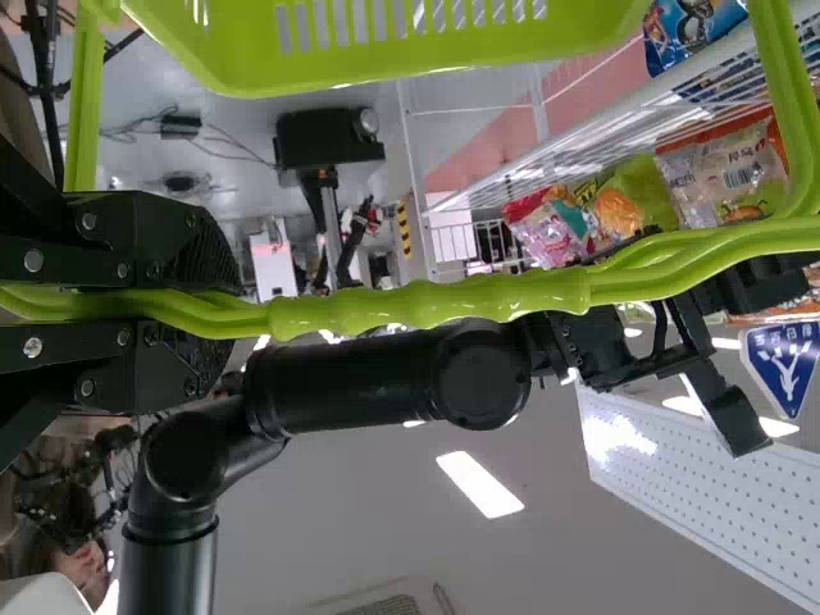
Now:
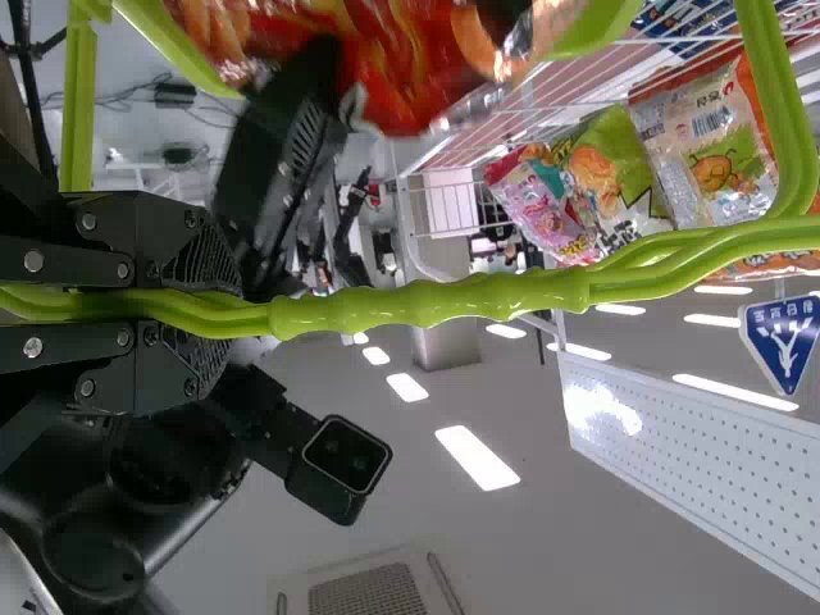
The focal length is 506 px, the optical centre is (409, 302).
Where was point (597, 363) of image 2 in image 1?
[615, 397]
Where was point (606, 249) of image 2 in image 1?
hidden
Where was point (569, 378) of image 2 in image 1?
[588, 410]
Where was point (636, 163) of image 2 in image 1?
[661, 208]
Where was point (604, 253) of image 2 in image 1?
hidden
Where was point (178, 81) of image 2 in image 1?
[184, 113]
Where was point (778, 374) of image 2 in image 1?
[780, 398]
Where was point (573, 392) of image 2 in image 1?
[592, 424]
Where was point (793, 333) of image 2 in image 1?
[794, 357]
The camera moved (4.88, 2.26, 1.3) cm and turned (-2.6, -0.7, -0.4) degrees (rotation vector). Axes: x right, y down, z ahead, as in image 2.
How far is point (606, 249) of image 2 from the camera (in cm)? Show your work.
Same point in image 1: hidden, so can't triangulate
Depth by eye ~ 65.7 cm
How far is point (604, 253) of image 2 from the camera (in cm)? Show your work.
Same point in image 1: hidden, so can't triangulate
Depth by eye ~ 67.0 cm
